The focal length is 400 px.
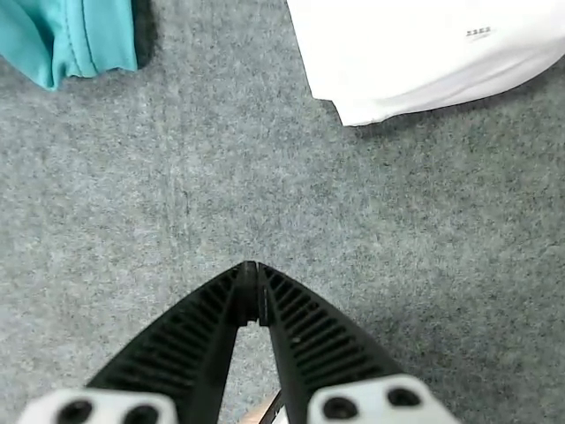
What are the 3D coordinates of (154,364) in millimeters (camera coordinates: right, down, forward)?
(-25, 34, 87)

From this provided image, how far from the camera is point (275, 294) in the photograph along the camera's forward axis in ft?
0.373

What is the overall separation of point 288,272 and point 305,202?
0.037 meters

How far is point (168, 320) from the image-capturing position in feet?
0.329

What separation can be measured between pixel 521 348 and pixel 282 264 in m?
0.126

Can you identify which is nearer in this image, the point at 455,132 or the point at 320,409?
the point at 320,409

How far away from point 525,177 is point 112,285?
212 millimetres

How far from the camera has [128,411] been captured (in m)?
0.070

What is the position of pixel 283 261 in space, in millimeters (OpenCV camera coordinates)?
(5, 27, 203)

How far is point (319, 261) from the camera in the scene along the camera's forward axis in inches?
7.93

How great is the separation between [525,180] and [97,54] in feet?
0.654

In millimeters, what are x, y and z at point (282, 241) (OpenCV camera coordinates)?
(5, 17, 201)

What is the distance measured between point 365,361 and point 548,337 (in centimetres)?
16.3

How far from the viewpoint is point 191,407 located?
0.076 meters

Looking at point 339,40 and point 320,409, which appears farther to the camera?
point 339,40

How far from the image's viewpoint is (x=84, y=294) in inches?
8.63

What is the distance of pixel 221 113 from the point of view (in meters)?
0.193

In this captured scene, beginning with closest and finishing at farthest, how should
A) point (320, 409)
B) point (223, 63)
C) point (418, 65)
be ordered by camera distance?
point (320, 409) < point (418, 65) < point (223, 63)

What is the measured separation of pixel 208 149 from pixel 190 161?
1.1 cm

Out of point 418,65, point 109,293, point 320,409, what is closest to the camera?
point 320,409

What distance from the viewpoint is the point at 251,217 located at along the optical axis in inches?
7.91

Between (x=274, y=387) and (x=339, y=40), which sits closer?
(x=339, y=40)

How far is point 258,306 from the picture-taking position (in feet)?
0.405
